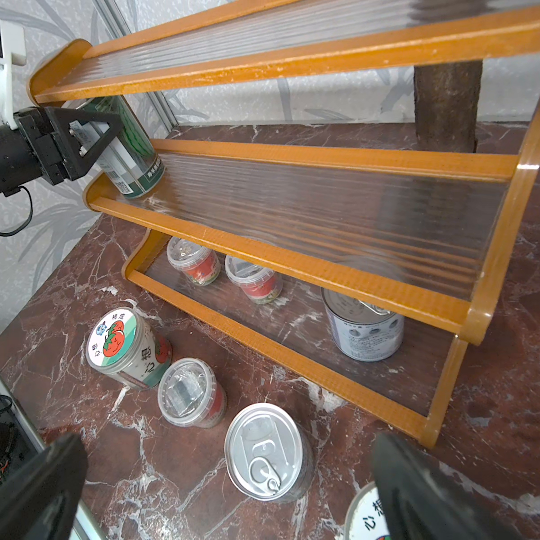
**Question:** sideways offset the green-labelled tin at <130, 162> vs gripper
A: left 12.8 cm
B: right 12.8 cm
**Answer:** A

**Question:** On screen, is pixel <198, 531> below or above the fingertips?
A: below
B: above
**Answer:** A

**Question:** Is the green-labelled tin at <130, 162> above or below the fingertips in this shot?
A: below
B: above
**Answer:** B

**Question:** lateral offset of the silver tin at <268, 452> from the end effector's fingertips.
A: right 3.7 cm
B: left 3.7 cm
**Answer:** A

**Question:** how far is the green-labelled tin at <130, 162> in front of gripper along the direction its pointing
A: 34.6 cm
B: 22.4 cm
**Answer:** A

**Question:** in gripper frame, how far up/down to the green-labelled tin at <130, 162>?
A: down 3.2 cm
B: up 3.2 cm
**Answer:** B

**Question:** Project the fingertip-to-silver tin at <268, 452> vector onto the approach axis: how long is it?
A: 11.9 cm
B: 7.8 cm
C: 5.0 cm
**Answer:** A

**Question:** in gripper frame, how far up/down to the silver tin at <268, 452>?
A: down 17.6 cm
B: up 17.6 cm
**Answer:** A

